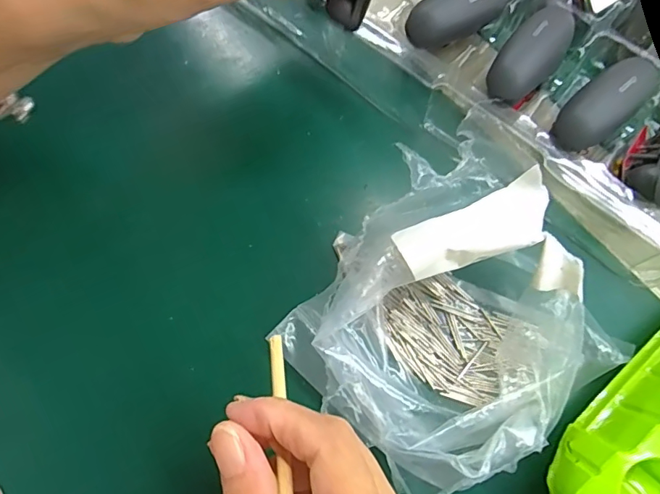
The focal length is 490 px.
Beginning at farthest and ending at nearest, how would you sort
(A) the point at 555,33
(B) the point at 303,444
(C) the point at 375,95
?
(C) the point at 375,95
(A) the point at 555,33
(B) the point at 303,444

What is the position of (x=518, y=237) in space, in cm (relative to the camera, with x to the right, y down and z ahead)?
(7.5, -0.4, 19.5)

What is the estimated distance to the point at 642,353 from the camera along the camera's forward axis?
0.726ft

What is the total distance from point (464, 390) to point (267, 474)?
111 millimetres

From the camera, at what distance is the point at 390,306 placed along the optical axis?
0.798 feet

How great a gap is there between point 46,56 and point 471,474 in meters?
0.249

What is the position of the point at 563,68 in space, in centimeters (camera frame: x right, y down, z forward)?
(12.3, -9.4, 25.9)

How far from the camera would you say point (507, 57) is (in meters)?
0.237

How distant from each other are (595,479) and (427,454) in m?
0.063

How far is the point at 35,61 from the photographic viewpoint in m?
0.214

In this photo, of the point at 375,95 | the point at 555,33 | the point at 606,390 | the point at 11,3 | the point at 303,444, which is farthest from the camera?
the point at 375,95

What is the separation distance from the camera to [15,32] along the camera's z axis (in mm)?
190

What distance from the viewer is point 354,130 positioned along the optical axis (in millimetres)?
276

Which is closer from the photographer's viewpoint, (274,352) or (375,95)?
(274,352)

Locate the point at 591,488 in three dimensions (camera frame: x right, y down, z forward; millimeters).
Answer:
(99, 92, 185)

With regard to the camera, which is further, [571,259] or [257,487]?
[571,259]

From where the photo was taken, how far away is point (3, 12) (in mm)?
183

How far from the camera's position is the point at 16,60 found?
20.8 cm

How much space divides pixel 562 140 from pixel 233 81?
18.2 centimetres

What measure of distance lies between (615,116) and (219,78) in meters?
0.208

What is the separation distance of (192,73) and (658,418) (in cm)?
28.4

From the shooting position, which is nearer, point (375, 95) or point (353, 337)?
point (353, 337)

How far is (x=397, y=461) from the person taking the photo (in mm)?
214
